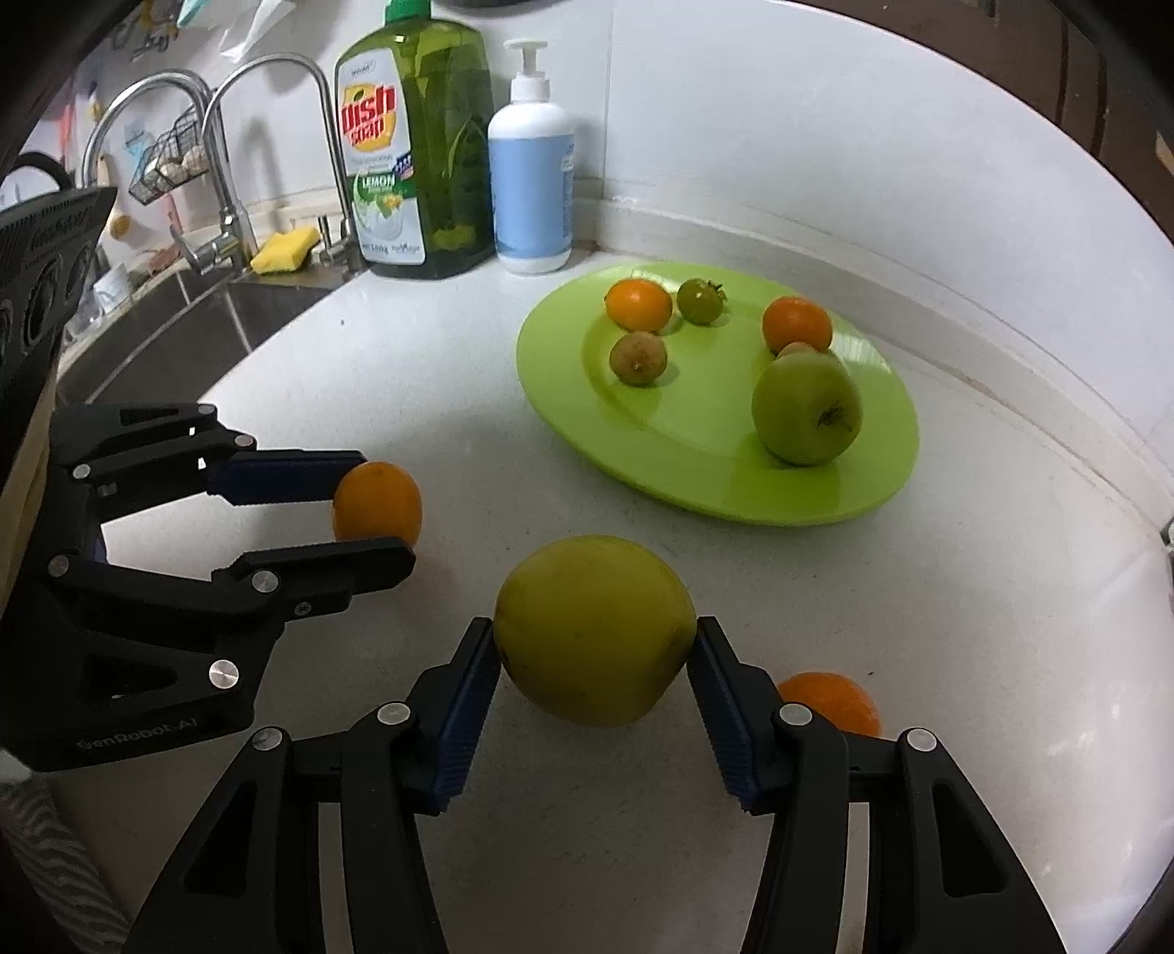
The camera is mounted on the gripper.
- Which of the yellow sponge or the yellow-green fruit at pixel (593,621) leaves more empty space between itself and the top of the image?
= the yellow-green fruit
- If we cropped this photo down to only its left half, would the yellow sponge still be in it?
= yes
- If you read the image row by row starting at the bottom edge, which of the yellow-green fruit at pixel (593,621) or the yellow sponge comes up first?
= the yellow-green fruit
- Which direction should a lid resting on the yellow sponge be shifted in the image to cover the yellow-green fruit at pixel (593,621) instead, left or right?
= right
